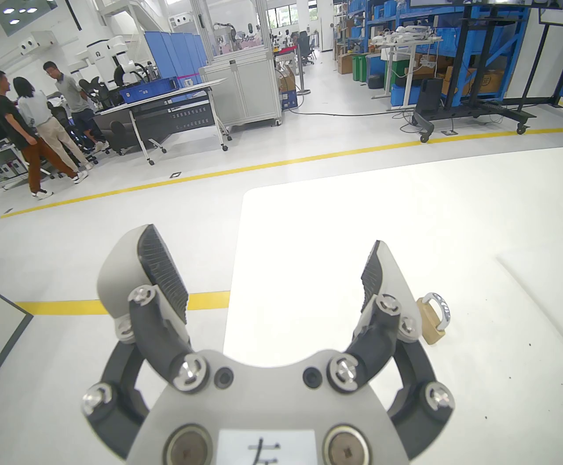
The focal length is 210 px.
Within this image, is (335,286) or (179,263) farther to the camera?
(179,263)

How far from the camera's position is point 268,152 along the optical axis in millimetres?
2364

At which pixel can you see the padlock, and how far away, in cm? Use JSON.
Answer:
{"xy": [431, 319], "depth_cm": 24.0}

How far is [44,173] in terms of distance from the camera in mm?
3349

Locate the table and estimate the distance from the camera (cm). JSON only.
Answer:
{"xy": [352, 219], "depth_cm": 39.7}

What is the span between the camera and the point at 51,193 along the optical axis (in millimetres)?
2738

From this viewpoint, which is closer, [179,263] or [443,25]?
[179,263]

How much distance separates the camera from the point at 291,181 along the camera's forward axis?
1.83 meters

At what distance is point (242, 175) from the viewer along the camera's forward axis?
80.68 inches

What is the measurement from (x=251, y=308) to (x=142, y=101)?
2.95 metres

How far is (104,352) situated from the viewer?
3.345 feet

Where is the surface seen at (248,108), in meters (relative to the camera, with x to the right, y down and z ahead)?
(-0.355, -1.745, 2.930)

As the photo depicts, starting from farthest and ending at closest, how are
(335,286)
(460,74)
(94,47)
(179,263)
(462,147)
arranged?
(94,47) > (460,74) > (462,147) > (179,263) > (335,286)

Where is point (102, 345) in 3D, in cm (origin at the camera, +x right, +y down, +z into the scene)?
(-90.2, 59.4, 104.6)

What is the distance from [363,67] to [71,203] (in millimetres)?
5459

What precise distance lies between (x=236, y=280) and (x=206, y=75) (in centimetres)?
320.4

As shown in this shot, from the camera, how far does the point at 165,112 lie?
2584 millimetres

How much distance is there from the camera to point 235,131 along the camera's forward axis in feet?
10.25

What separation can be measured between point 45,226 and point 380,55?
527.8 centimetres
